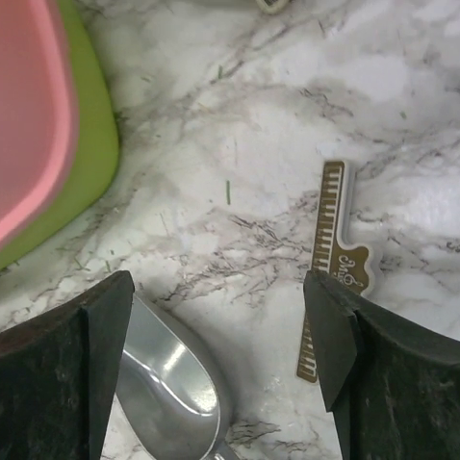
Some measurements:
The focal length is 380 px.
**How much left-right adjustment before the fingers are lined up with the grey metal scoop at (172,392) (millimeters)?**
left: 43 mm

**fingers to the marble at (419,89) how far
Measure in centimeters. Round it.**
roughly 18 cm

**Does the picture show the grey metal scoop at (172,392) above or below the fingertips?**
below

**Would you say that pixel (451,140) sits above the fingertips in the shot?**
yes

